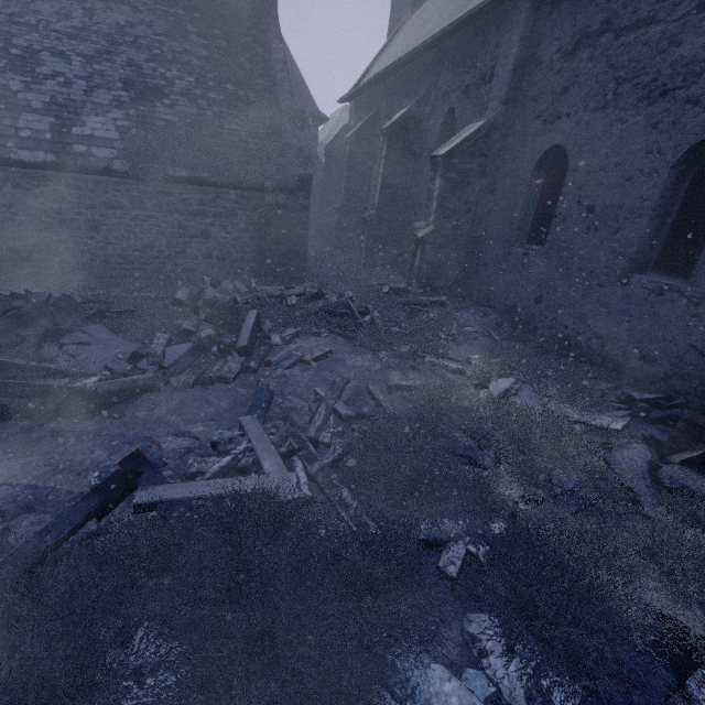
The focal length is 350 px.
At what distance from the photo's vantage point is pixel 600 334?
6457mm

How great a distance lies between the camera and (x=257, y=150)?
32.3ft

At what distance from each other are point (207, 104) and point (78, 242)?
5.21 meters

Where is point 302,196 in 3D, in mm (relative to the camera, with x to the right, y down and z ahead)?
(-1372, -4266, 9648)

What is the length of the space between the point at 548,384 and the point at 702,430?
212 centimetres

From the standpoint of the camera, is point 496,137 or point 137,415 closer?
point 137,415

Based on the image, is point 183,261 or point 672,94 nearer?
point 672,94

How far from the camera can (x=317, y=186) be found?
25641 millimetres

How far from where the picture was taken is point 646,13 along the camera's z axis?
18.3 feet

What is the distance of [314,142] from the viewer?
80.5ft

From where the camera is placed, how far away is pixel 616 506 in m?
3.81

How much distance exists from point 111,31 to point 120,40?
379 millimetres

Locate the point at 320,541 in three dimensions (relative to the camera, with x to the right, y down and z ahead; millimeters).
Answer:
(-283, 1644, 3068)

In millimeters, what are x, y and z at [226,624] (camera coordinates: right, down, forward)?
(-841, 1811, 2352)

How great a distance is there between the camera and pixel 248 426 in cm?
432

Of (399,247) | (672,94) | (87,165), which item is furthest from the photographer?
(399,247)

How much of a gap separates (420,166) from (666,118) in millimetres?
7421

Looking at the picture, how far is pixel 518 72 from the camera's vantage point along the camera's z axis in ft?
25.9

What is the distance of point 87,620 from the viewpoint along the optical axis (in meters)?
2.37

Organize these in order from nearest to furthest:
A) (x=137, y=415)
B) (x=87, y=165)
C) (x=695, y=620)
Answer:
(x=695, y=620)
(x=137, y=415)
(x=87, y=165)

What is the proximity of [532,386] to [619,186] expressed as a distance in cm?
376

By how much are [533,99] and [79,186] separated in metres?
10.7

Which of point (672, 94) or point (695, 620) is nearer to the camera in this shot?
point (695, 620)
